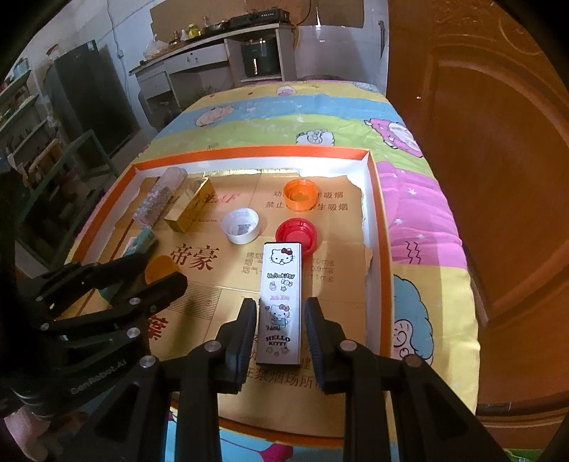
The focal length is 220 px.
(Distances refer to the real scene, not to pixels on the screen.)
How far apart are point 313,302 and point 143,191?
26.6cm

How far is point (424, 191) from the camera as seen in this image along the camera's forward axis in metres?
0.19

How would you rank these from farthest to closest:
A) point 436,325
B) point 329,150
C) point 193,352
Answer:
point 329,150 → point 436,325 → point 193,352

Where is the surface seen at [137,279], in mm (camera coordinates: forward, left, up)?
(166, 133, -29)

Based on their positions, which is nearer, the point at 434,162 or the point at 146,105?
the point at 434,162

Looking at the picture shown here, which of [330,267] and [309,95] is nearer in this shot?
[330,267]

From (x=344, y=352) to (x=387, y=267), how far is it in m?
0.07

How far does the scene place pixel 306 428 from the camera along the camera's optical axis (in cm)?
9.1

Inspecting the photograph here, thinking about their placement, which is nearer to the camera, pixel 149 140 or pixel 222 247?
pixel 222 247

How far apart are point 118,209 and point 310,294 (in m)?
0.26

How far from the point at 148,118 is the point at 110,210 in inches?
82.14

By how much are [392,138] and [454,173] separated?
0.789 ft

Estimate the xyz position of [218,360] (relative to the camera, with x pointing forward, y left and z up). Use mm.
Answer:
(71, 24, -41)

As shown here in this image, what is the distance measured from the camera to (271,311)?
122mm

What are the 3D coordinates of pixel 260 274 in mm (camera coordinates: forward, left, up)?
(158, 16, -19)

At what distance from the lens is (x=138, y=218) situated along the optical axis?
0.19 m

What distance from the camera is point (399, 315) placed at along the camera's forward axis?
13.1cm

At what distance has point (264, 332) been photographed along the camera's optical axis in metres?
0.12

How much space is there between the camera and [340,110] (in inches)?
12.11

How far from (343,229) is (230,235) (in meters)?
0.09

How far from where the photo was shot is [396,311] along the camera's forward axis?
0.437 feet

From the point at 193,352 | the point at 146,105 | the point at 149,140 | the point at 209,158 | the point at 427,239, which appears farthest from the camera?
the point at 149,140

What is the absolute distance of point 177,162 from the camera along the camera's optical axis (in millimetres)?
229
